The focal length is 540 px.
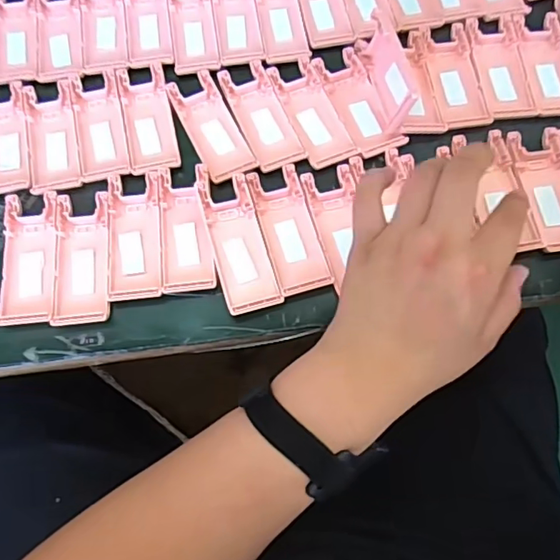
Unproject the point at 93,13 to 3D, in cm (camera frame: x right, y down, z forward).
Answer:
(-16.7, -23.9, 49.3)

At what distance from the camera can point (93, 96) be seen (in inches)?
18.09

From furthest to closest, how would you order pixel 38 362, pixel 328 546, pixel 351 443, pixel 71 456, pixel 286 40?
pixel 71 456, pixel 286 40, pixel 328 546, pixel 38 362, pixel 351 443

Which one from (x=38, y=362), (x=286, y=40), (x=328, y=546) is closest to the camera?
(x=38, y=362)

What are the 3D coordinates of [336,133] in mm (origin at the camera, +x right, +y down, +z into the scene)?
(46, -119, 447)

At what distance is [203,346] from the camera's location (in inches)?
15.34

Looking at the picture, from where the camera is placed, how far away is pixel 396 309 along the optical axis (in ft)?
1.042

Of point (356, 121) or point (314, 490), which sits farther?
point (356, 121)

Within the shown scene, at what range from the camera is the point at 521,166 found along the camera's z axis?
430 mm

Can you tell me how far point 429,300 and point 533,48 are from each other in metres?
0.300

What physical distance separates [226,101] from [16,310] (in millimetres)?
235

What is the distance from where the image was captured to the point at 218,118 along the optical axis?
0.453 metres

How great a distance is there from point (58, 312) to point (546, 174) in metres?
0.384

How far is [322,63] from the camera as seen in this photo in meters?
0.467

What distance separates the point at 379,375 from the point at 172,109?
0.929ft

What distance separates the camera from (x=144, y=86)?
461 millimetres

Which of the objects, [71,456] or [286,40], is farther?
[71,456]

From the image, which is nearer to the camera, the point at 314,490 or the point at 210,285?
the point at 314,490

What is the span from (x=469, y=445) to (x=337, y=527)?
132 millimetres

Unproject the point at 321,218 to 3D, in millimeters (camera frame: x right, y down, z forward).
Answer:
(31, -46, 417)

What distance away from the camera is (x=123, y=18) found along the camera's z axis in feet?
1.610

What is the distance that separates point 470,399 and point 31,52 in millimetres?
489

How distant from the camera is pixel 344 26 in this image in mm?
484
